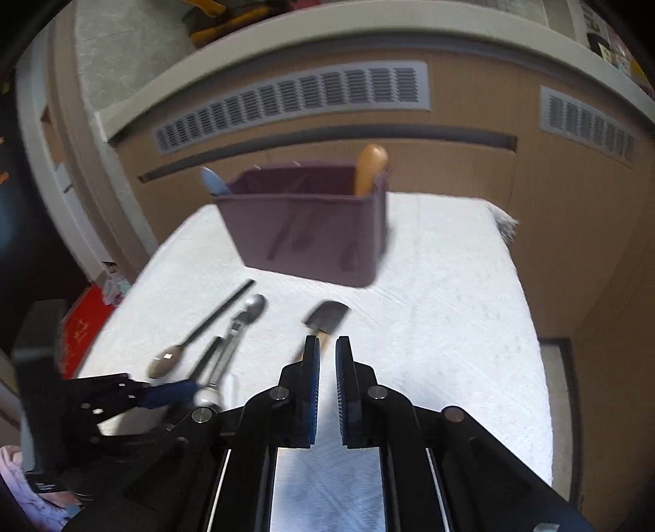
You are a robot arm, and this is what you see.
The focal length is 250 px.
How far into the scene is the shovel-shaped metal utensil at pixel (326, 315), counting from the camera? No need to be exact. About 241 mm
Tell me the distance from the viewpoint to the holder at pixel (311, 233). No need to be exact. About 231 mm
distance the holder at pixel (311, 233) and the shovel-shaped metal utensil at pixel (326, 315)
No need to be exact. About 79 mm
camera distance: the point at (171, 170) less than the point at (178, 102)? No
